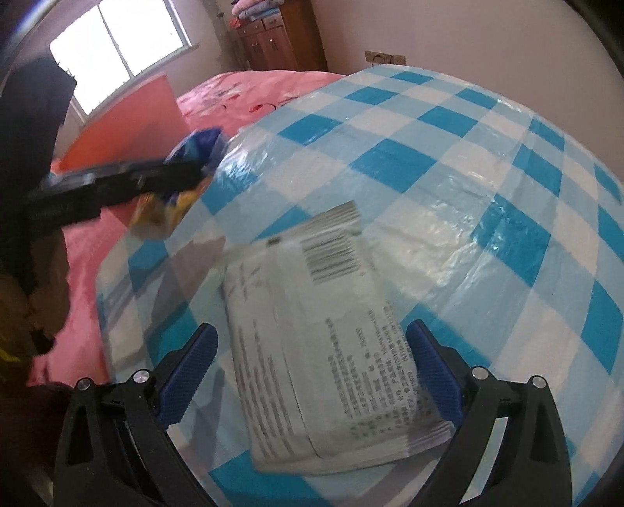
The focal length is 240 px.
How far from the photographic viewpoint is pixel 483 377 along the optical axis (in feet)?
0.198

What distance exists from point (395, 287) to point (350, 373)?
0.176 feet

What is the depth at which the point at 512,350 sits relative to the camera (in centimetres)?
8.9

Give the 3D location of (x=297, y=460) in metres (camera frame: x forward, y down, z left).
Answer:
(0.083, 0.094, 0.008)

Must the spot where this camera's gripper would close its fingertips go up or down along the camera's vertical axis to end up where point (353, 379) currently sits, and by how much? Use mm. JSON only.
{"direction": "down", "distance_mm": 18}

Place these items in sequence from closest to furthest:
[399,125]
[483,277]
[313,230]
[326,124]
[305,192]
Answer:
[483,277]
[313,230]
[305,192]
[399,125]
[326,124]

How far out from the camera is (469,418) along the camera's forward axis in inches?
1.79

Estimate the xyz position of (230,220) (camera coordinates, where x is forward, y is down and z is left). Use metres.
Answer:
(0.188, -0.031, 0.069)

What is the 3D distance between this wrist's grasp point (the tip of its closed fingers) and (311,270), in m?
0.031

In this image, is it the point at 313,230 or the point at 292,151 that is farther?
the point at 292,151

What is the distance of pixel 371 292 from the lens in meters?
0.122

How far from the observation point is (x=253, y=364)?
0.379 feet

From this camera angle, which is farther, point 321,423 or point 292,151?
point 292,151

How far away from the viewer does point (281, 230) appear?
0.548ft

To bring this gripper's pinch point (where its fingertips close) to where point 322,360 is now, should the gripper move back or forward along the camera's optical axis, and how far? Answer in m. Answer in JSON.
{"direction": "back", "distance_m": 0.023}

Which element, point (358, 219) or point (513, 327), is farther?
point (358, 219)

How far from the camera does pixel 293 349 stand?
0.372 feet

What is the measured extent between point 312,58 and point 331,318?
2.165 m

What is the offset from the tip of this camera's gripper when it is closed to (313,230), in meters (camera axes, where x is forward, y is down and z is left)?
(0.026, -0.055, 0.002)

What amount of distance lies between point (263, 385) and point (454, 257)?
5.04 inches

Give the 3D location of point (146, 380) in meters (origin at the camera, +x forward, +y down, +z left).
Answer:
(0.060, 0.042, 0.058)

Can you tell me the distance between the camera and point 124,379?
0.135m

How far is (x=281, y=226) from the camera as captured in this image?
17.0 centimetres

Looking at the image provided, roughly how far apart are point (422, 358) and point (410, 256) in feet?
0.209

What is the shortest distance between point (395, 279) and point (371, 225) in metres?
0.041

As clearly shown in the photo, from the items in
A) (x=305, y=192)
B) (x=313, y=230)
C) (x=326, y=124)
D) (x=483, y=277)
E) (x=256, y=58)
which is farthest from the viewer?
(x=256, y=58)

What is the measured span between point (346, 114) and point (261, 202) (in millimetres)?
149
